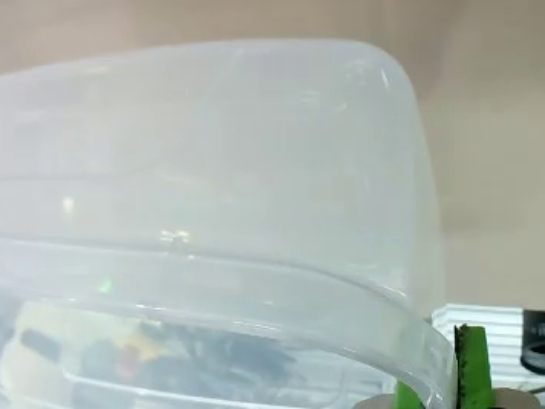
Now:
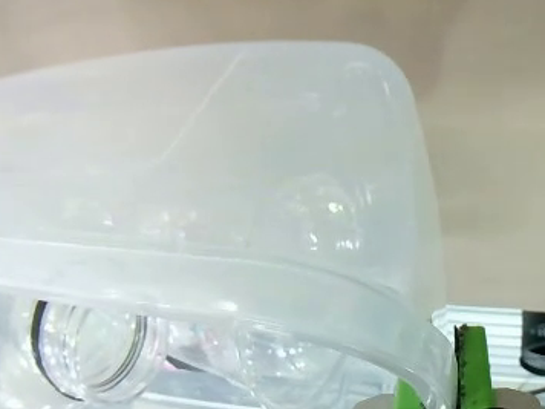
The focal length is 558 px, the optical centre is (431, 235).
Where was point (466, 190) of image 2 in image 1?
[466, 189]
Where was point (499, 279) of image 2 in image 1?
[500, 279]
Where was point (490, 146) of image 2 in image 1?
[491, 145]
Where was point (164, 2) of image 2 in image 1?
[163, 0]
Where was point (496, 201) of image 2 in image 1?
[497, 200]
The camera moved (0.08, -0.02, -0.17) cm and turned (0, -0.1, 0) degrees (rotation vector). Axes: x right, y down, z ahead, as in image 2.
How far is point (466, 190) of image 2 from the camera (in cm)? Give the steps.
Match in image 1: (466, 189)
Lens distortion: small
Corrected for the turn = (466, 189) rotated by (0, 0.1, 0) degrees = (467, 189)
Shift in x = 467 - 466 = 1 px, too small to triangulate
Depth ~ 33.9 cm
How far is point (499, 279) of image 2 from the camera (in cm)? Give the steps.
Match in image 1: (500, 279)
Lens distortion: small
Corrected for the turn = (500, 279) rotated by (0, 0.1, 0) degrees = (501, 279)
Shift in x = 501 - 499 = 2 px, too small to triangulate
Depth ~ 40.8 cm
